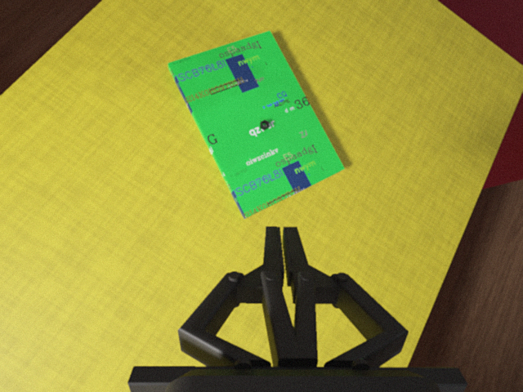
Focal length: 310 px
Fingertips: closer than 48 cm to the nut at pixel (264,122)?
Yes

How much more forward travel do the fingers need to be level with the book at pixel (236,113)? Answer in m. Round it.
0.21 m

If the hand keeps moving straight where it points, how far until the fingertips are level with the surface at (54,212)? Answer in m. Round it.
0.12 m

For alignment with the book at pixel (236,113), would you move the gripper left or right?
Left

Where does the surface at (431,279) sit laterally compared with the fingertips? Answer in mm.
190 mm to the right

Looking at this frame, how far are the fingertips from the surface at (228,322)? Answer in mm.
183 mm

